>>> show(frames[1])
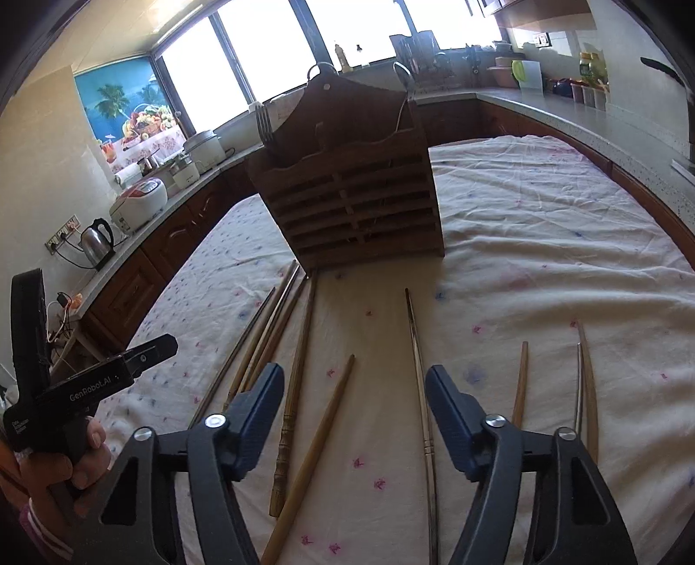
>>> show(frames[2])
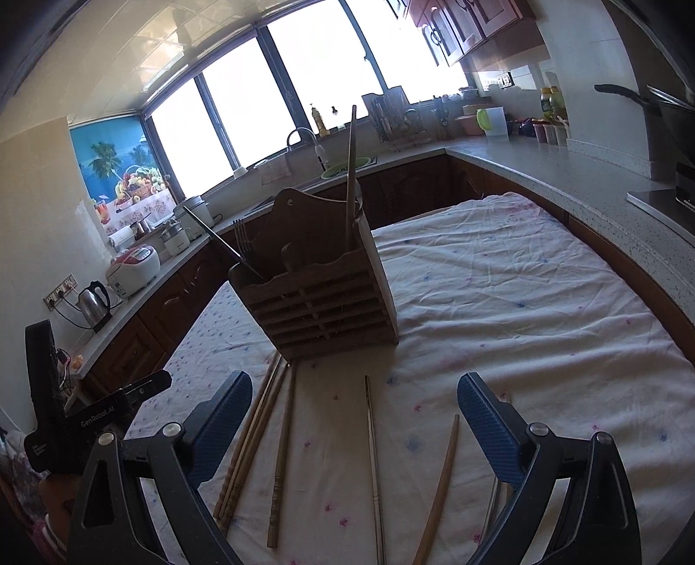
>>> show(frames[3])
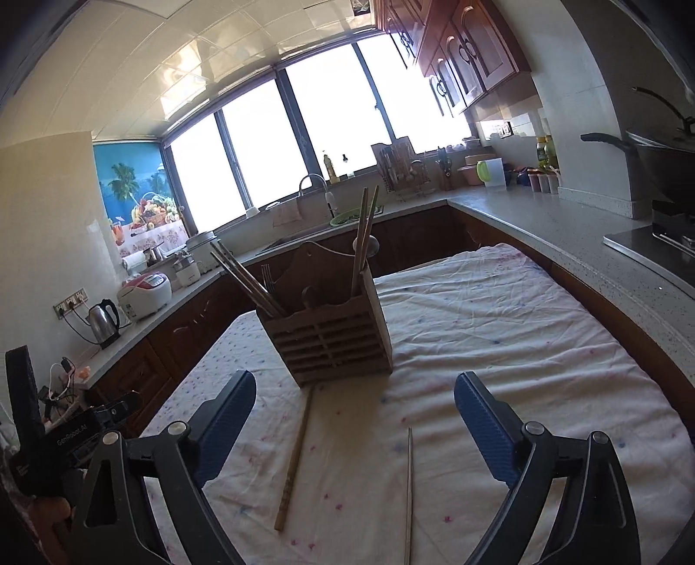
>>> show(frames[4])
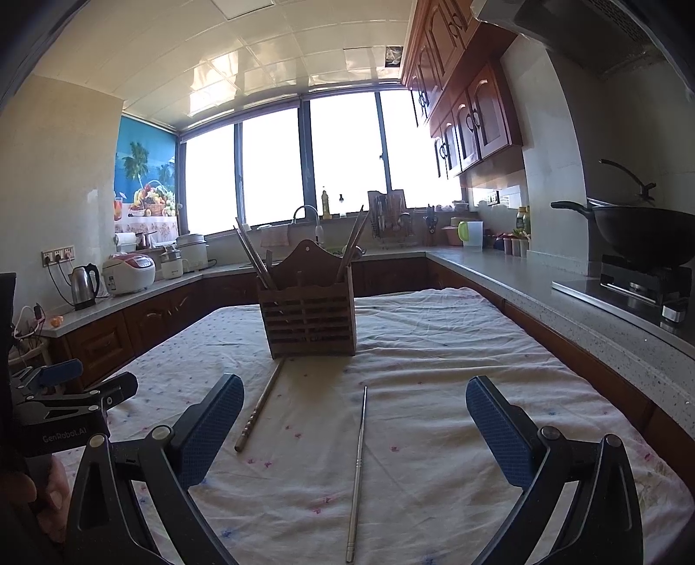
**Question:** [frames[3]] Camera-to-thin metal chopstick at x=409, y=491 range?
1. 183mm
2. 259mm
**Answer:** 1

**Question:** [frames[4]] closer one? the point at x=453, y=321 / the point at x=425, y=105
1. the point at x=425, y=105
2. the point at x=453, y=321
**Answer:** 2

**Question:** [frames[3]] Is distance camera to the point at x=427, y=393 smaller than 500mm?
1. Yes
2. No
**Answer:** 1

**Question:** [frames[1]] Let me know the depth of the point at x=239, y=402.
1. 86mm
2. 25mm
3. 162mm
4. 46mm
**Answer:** 1

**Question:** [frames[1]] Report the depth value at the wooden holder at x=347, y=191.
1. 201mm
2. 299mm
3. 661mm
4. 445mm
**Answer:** 1

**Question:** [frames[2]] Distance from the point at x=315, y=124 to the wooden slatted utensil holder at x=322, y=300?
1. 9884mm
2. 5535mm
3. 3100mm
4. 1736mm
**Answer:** 4

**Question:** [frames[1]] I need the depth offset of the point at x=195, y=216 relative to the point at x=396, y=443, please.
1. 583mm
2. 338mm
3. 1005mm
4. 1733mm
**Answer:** 3

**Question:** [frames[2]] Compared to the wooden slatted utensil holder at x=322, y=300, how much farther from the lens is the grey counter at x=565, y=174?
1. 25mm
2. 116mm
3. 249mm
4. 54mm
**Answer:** 2

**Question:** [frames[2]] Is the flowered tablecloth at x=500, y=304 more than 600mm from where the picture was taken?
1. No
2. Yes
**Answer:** 1

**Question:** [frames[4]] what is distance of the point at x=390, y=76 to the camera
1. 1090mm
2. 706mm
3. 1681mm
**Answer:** 3

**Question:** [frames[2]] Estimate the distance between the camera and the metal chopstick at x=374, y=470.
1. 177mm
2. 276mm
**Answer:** 1

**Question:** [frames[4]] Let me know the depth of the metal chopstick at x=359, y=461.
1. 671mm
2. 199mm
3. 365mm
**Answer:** 2

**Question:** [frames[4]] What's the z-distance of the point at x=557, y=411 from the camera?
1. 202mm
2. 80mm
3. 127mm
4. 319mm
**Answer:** 1

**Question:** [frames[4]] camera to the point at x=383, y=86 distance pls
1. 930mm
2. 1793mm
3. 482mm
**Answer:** 2

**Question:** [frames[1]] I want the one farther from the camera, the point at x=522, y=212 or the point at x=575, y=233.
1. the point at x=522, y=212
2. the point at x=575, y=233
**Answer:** 1

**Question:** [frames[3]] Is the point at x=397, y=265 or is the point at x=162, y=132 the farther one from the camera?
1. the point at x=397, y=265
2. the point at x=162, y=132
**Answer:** 2

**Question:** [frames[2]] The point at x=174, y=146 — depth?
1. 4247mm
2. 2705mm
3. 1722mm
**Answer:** 3

